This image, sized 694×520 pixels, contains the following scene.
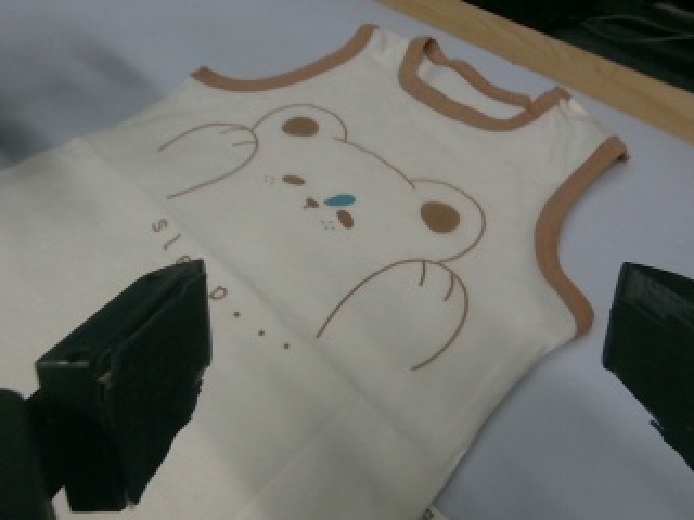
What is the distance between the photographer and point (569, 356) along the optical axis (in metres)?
0.195

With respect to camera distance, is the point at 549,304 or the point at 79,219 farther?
the point at 79,219

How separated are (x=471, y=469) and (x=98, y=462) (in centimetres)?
14.0

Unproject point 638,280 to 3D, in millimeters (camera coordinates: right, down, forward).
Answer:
(51, 4, 81)

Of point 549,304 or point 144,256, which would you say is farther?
point 144,256

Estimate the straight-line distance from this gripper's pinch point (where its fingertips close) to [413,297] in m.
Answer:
0.104

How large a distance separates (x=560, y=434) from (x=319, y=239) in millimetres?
136

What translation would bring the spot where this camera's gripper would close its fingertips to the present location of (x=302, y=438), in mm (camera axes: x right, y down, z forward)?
(-28, 60, 63)

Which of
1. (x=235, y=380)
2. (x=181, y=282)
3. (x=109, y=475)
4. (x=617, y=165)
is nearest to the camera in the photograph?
(x=109, y=475)

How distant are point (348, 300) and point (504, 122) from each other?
0.166 metres

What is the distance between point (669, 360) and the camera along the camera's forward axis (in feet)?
0.242

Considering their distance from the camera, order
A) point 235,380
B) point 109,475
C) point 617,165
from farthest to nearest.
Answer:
1. point 617,165
2. point 235,380
3. point 109,475

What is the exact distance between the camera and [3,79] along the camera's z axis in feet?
1.113

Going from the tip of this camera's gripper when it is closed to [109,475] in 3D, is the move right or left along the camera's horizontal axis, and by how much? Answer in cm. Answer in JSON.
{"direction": "left", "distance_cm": 4.3}

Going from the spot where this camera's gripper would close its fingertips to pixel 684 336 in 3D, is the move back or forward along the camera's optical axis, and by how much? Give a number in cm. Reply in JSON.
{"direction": "back", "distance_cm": 4.1}

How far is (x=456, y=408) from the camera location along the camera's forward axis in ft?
0.597

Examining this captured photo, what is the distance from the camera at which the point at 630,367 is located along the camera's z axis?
3.24 inches

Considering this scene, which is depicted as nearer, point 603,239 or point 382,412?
point 382,412

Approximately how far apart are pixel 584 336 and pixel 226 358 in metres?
0.153

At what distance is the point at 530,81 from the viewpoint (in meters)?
0.330

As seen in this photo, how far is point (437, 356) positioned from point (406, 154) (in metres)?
0.132

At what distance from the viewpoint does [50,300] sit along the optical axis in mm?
217

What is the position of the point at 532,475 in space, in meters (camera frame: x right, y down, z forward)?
(0.067, 0.077, 0.166)

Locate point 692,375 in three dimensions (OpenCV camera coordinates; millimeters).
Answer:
(52, 18, 69)

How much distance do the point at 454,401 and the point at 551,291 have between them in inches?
2.90

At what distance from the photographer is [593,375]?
189mm

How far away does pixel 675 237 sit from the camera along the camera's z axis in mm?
236
